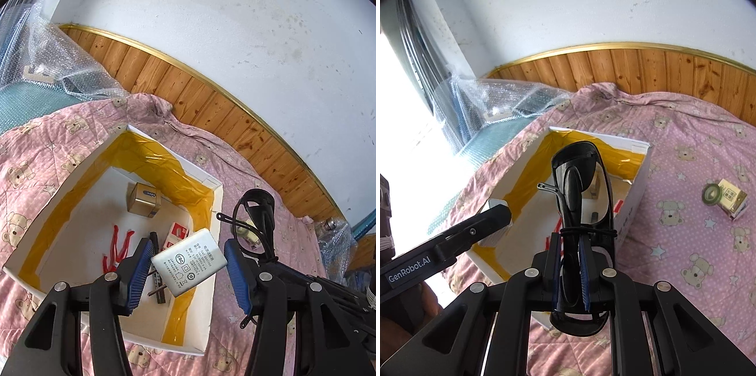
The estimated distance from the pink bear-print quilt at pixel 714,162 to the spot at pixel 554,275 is 47.5cm.
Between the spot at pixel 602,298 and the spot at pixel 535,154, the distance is 34.2cm.
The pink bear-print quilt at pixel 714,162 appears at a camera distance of 33.9cm.
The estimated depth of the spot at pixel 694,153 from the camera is 37.6cm.
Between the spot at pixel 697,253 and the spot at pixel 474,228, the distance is 34.4cm.
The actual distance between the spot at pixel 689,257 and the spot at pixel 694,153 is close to 27.3cm.
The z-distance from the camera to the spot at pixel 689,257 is 25.0cm.
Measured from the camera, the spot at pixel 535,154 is 37.5cm away.
